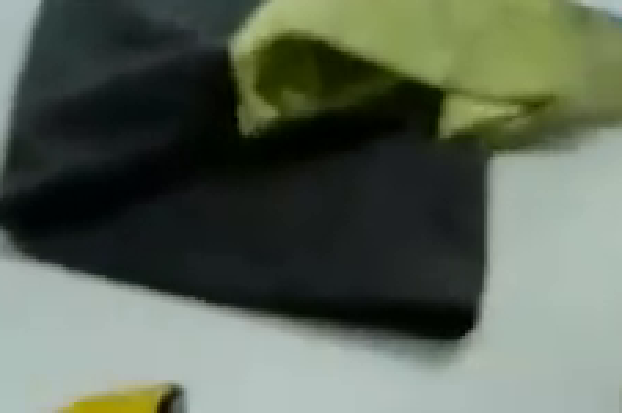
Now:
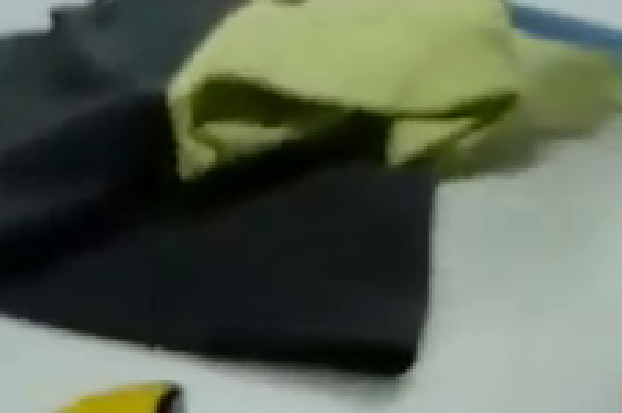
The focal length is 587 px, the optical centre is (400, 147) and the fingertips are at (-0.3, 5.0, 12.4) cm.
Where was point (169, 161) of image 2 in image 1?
[230, 117]
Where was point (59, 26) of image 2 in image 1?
out of view
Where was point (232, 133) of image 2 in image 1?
[295, 93]
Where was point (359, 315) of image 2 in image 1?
[419, 278]
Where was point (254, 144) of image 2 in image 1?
[316, 106]
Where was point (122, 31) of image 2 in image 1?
out of view
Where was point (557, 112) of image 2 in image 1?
[600, 99]
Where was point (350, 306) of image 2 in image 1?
[410, 270]
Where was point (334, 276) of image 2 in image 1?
[394, 239]
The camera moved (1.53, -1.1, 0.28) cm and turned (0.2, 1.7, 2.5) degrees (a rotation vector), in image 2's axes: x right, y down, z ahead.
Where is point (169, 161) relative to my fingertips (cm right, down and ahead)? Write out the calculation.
Match in image 1: (230, 117)
Lens distortion: too large to triangulate
Depth ≈ 20.1 cm
Right of the camera ≈ -8.4 cm
Down from the camera ≈ 0.5 cm
From the fingertips = (right, down, depth) - fingertips = (-8.4, 0.5, 20.1) - (-0.3, 5.0, 12.4) = (-8.1, -4.5, 7.7) cm
Would the fingertips close on that exact spot? no
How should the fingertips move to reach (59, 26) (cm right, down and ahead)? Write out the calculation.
Match in image 1: out of view, so can't triangulate
Depth ≈ 24.4 cm
Right of the camera ≈ -16.4 cm
Down from the camera ≈ -5.8 cm
From the fingertips = (right, down, depth) - fingertips = (-16.4, -5.8, 24.4) - (-0.3, 5.0, 12.4) = (-16.1, -10.8, 12.0) cm
Would the fingertips close on that exact spot? no
